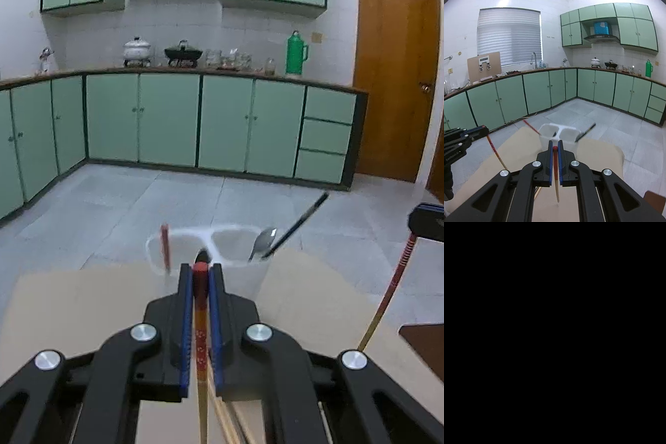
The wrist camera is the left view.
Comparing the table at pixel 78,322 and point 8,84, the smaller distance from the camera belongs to the table at pixel 78,322.
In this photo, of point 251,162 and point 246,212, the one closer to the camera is point 246,212.
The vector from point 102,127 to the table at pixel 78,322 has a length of 2.19 m.
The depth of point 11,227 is 1.43 m.
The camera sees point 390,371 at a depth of 0.34 m.
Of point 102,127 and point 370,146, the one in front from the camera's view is point 102,127.
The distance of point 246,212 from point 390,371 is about 1.52 m.
